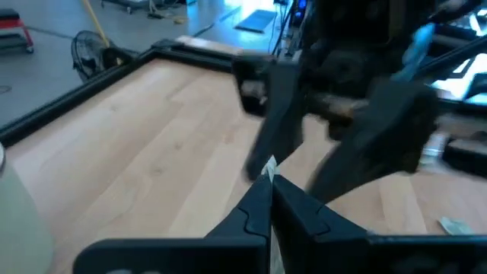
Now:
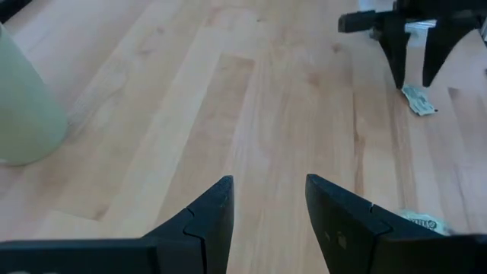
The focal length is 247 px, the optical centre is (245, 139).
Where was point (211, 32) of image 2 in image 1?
[228, 150]
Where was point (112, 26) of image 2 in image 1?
[131, 140]
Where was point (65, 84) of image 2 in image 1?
[66, 204]
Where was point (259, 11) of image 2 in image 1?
hidden
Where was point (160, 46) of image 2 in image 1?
[176, 164]
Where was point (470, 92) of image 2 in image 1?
out of view
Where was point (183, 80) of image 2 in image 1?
[194, 204]
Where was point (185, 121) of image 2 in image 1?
hidden
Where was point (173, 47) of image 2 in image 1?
[189, 165]
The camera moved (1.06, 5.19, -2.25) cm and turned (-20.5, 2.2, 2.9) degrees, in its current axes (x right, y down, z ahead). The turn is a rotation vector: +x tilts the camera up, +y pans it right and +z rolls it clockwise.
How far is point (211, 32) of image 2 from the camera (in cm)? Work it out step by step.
In image 1: (228, 150)
Lens distortion: small
Without the rotation = (228, 150) rotated by (20.5, -2.2, -2.9) degrees = (216, 60)
Shift in y = 60 − 32 = 28 px
Pixels from centre = 60 − 139 = -79 px
Depth = (focal length × move down − pixels from centre × move ahead) ÷ shift = (247 × 5.19 − (-79) × (-2.25)) ÷ 28 = (1281.93 − 177.75) ÷ 28 = 1104.18 ÷ 28 = 39.4 cm
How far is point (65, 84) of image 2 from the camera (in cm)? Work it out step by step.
In image 1: (66, 204)
Lens distortion: small
Without the rotation = (66, 204) rotated by (20.5, -2.2, -2.9) degrees = (59, 124)
Shift in y = 124 − 84 = 40 px
Pixels from centre = 124 − 139 = -15 px
Depth = (focal length × move down − pixels from centre × move ahead) ÷ shift = (247 × 5.19 − (-15) × (-2.25)) ÷ 40 = (1281.93 − 33.75) ÷ 40 = 1248.18 ÷ 40 = 31.2 cm
